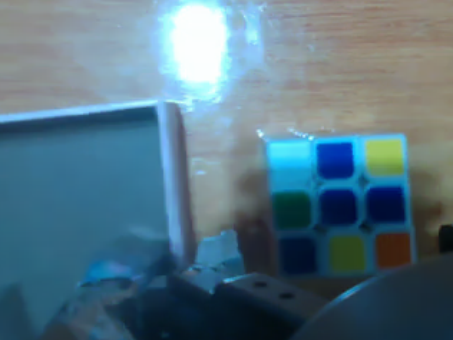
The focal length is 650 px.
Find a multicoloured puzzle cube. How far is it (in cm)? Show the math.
Position in the image: (340, 175)
Edge pixels: (335, 138), (347, 276)
Size in the image = √((347 - 335)² + (276 - 138)²) = 139 px
Real size ≈ 5.5 cm
Depth = focal length · real size / size in the image = 650 · 5.5 / 139 = 25.7 cm
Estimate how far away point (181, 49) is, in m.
0.312
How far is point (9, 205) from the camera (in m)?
0.310
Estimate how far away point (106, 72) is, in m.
0.311
